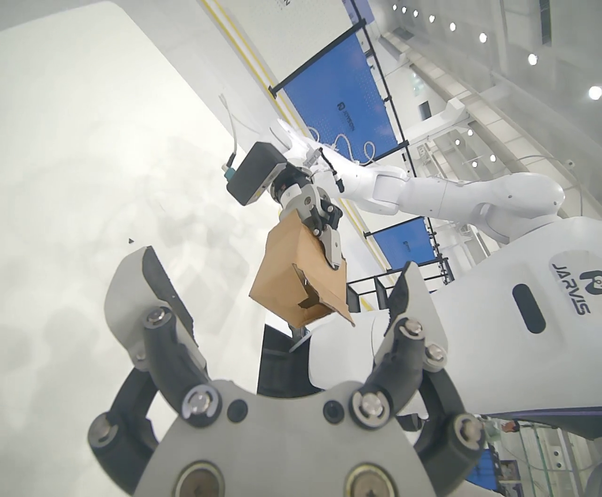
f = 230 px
Between the point at (441, 121) and the carton @ (301, 277), the one that lies farther from the camera is the point at (441, 121).
The estimated depth of the point at (163, 113) from the camera is 0.4 metres.
The z-distance from the camera to the point at (271, 94) is 2.6 metres.
The camera depth at the point at (501, 92) is 4.4 metres.
The distance between the lens and the point at (489, 173) is 4.6 metres.
